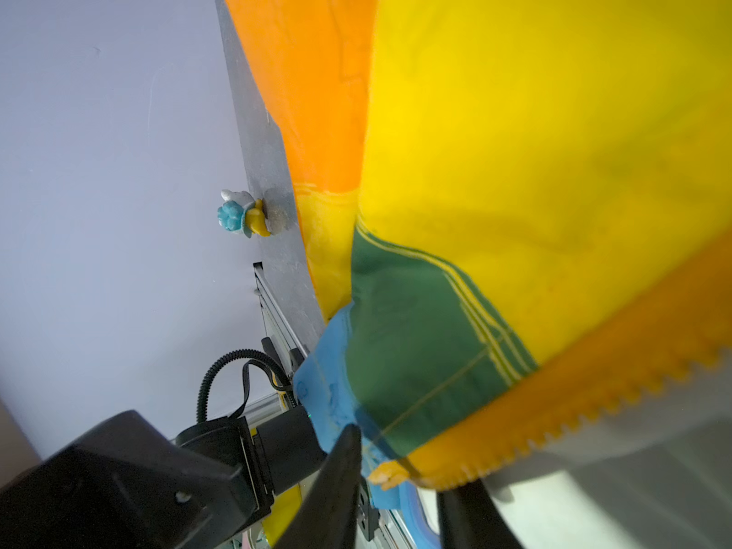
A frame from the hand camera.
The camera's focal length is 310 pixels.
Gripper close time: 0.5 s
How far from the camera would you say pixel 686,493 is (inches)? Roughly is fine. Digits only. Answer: 2
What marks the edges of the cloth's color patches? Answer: Lines of yellow stitching run along the seams between some patches.
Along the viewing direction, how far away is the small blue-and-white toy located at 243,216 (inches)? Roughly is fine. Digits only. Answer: 14
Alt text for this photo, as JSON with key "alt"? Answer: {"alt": "Close-up from a robot gripper of a colorful yellow, orange, green and blue cloth, with a small toy-like object in the background"}
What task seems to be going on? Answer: Handling a piece of fabric
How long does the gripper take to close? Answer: The gripper takes 0.5 s to close.
